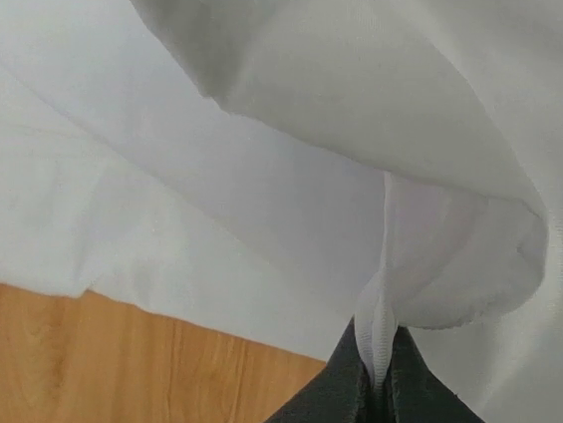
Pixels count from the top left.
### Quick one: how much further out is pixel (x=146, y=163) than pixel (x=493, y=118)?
2.6 inches

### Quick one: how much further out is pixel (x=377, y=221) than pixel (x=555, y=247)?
1.3 inches

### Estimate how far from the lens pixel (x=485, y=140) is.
7.5 inches

